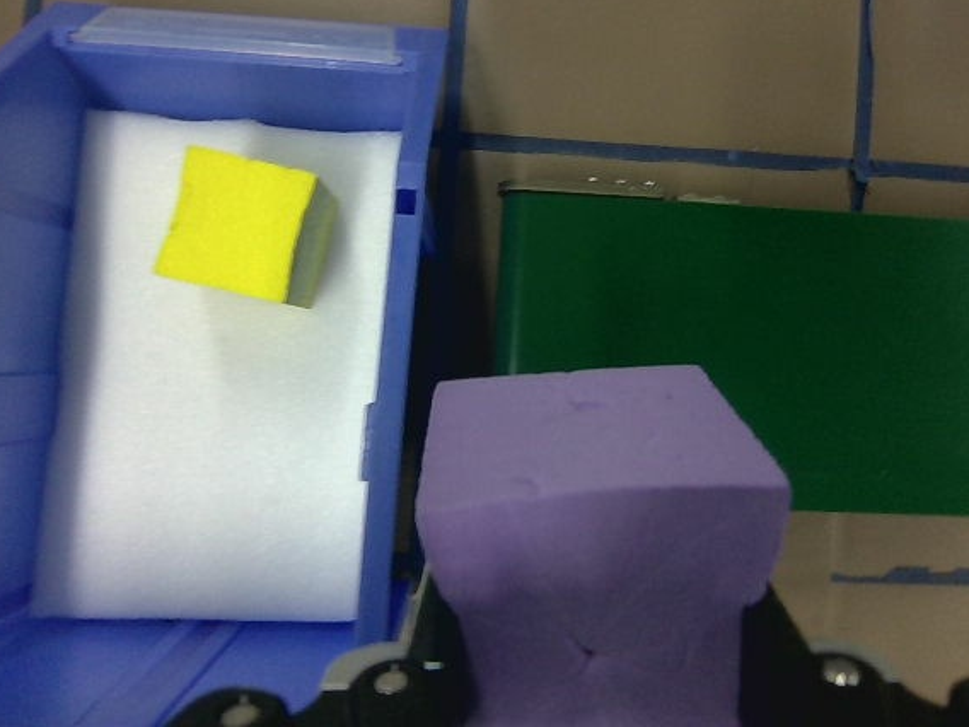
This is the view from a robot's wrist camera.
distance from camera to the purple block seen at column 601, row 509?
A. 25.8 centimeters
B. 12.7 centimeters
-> B
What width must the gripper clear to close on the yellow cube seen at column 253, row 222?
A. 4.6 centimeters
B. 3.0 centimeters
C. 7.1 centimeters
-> C
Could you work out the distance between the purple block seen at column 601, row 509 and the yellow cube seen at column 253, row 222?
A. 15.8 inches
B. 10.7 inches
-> B
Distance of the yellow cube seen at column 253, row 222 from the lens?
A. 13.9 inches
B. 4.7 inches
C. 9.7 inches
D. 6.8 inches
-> A
